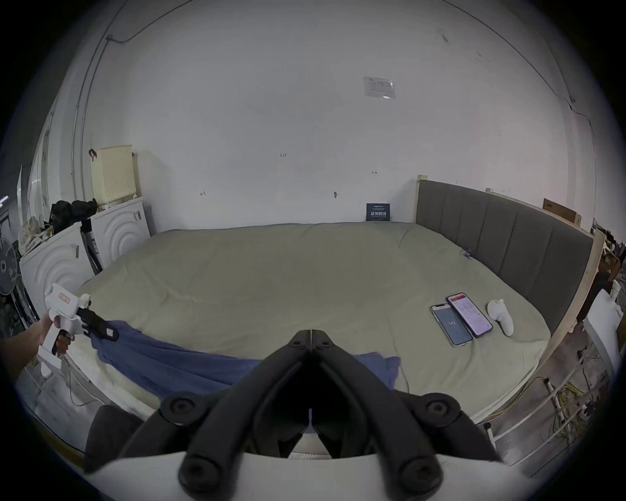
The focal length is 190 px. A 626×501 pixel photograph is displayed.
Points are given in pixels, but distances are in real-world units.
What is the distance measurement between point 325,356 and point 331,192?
48.17 inches

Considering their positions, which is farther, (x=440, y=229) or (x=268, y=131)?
(x=268, y=131)

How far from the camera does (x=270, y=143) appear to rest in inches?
42.32

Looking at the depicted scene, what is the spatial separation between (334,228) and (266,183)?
21.82 inches

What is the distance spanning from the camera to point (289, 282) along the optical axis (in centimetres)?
58.3

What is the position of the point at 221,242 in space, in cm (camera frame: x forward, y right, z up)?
(94.1, -50.2, 4.8)

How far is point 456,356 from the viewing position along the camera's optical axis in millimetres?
283

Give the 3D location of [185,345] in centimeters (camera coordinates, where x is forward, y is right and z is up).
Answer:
(33.2, -30.1, -22.4)

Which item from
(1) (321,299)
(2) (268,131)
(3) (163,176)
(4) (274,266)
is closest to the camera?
(1) (321,299)

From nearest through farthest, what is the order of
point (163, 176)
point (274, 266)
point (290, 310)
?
point (290, 310) → point (274, 266) → point (163, 176)

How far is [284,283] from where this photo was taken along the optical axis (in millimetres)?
580

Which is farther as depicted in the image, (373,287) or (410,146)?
(410,146)

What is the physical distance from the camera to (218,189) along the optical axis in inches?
46.93

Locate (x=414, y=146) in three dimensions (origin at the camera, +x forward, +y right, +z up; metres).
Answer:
(1.060, 0.729, 0.749)

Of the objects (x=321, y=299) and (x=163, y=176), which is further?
(x=163, y=176)

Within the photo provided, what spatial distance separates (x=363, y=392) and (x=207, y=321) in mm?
485

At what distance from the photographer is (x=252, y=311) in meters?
0.459

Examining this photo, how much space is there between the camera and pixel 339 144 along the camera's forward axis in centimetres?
108.2

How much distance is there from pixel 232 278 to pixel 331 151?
98.4cm

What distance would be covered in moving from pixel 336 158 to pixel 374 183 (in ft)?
1.008

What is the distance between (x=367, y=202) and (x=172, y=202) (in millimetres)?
1540

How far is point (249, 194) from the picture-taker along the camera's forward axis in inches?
47.71

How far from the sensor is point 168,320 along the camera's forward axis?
0.395 metres
